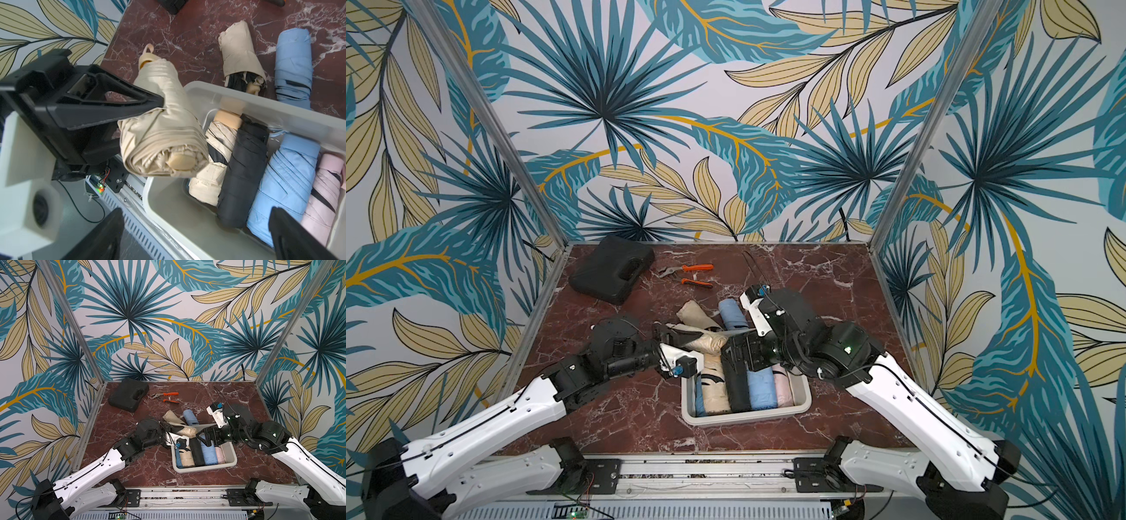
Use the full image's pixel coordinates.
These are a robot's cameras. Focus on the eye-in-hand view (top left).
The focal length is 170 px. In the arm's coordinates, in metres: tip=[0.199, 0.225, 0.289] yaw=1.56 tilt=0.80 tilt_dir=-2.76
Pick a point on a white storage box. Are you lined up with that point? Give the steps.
White storage box: pixel (297, 118)
Where the gripper would land, going straight down: (240, 186)
Offset right in the image ≈ 0.081 m
Offset up in the image ≈ 0.082 m
Image right, in the arm's axes = (cos(yaw), sin(yaw)) = (cos(1.56), sin(1.56)) = (0.011, 1.000)
Image up, in the arm's axes = (-sin(yaw), cos(yaw)) = (-1.000, 0.011)
Move = offset right * image right + offset up * image up = 0.081 * (0.011, 1.000) + 0.082 * (-1.000, 0.011) = (-0.081, 0.082) m
New position = tip + move = (0.199, 0.225) + (-0.081, 0.082) = (0.118, 0.307) m
Length of the move = sqrt((-0.081)^2 + 0.082^2) = 0.115 m
Lined up (within 0.02 m)? 0.115 >= 0.02, so no
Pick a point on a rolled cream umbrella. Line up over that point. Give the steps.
Rolled cream umbrella: pixel (164, 129)
Where the gripper would land, going straight down: (240, 186)
Offset right in the image ≈ -0.030 m
Offset up in the image ≈ 0.052 m
Image right, in the arm's axes = (cos(yaw), sin(yaw)) = (cos(1.56), sin(1.56)) = (0.011, 1.000)
Image up, in the arm's axes = (-sin(yaw), cos(yaw)) = (-1.000, 0.011)
Move = offset right * image right + offset up * image up = -0.030 * (0.011, 1.000) + 0.052 * (-1.000, 0.011) = (-0.052, -0.029) m
New position = tip + move = (0.199, 0.225) + (-0.052, -0.029) = (0.147, 0.196) m
Length of the move = sqrt((-0.052)^2 + (-0.029)^2) = 0.060 m
Already lined up (within 0.02 m)? 0.060 >= 0.02, so no
